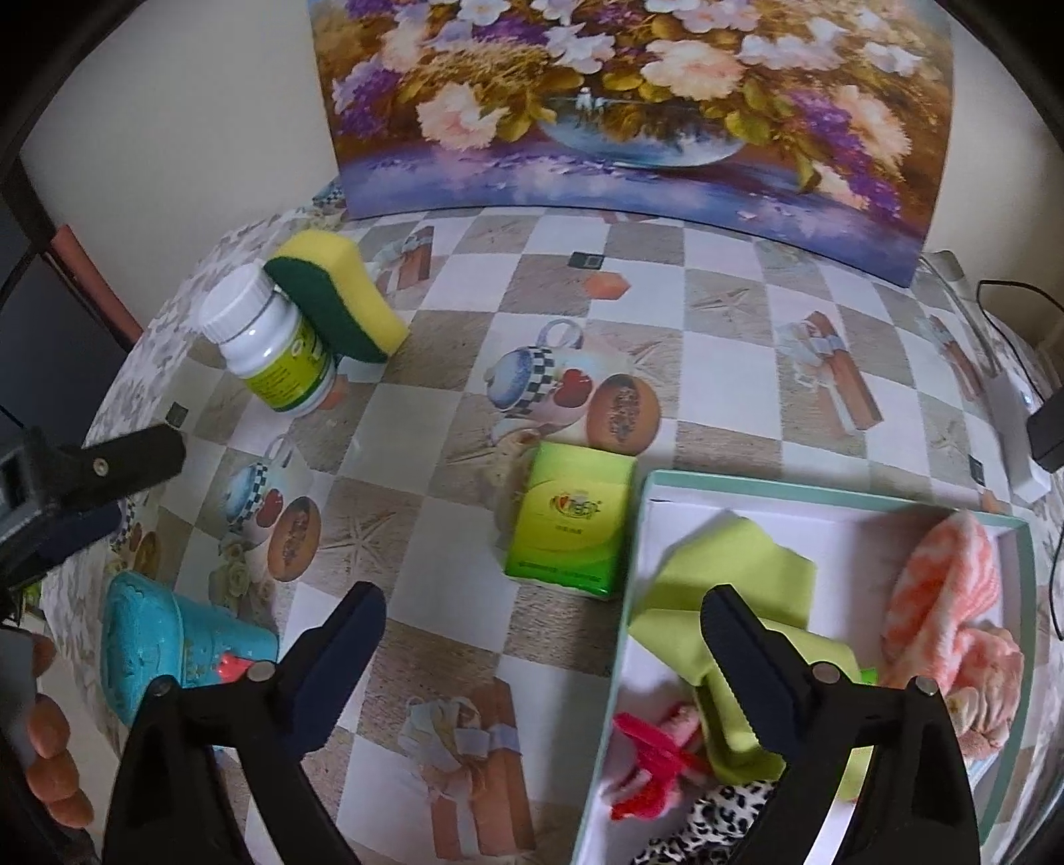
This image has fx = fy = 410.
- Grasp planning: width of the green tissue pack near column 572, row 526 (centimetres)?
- 4.5 cm
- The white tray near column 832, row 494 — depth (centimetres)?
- 15.6 cm
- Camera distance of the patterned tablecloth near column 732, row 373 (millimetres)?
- 217 mm
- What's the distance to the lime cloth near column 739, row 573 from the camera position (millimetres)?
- 164 mm
